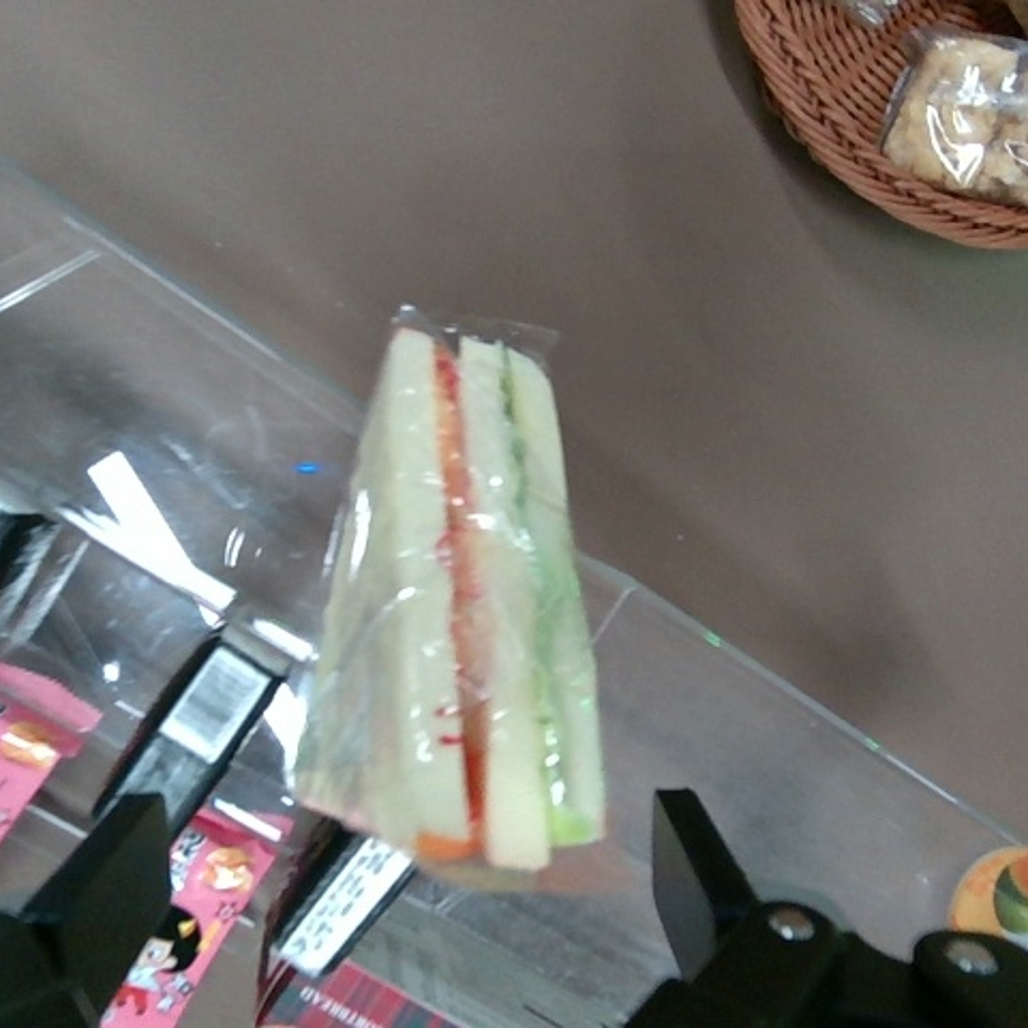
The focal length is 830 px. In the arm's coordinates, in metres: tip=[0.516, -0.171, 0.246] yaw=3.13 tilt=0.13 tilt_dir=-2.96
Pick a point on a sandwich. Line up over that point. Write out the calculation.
Sandwich: at (461, 622)
Spot straight below the gripper: (418, 798)
Offset right in the image ≈ 0.011 m
Offset up in the image ≈ 0.028 m
Image right, in the arm's axes = (cos(yaw), sin(yaw)) = (cos(3.13), sin(3.13)) = (-1.000, 0.012)
Image up, in the arm's axes = (-sin(yaw), cos(yaw)) = (-0.012, -1.000)
Move = offset right · image right + offset up · image up = 0.011 · (-1.000, 0.012) + 0.028 · (-0.012, -1.000) = (-0.011, -0.028) m
New position = tip + move = (0.516, -0.171) + (-0.011, -0.028) = (0.505, -0.199) m
Distance to move = √((-0.011)² + (-0.028)²) = 0.030 m
Lined up before moving (within 0.02 m)? 0.030 ≥ 0.02, so no
